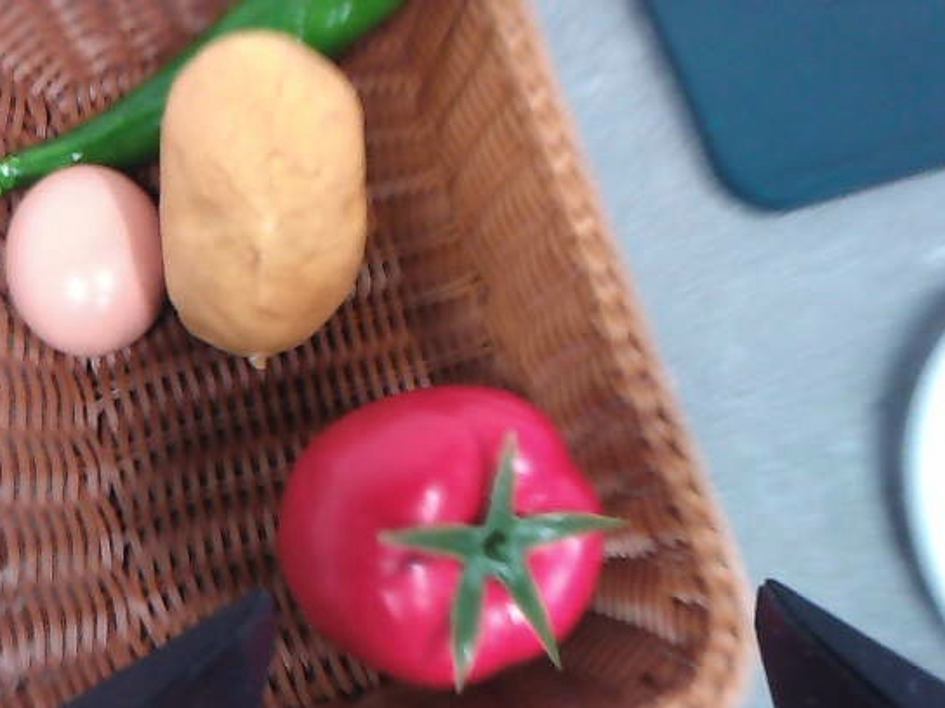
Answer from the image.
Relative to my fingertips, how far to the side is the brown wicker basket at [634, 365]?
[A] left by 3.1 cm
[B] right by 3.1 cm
B
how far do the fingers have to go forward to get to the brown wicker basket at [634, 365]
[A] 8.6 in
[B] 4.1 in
B
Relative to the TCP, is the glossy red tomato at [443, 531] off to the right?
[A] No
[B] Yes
A
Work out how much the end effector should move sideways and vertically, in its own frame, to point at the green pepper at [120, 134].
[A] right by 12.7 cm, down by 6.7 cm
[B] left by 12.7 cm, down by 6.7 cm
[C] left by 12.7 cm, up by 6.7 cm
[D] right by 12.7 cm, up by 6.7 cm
C
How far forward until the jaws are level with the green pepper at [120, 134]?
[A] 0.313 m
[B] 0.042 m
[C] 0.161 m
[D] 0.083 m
C
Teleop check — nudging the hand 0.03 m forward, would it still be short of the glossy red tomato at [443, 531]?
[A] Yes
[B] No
A
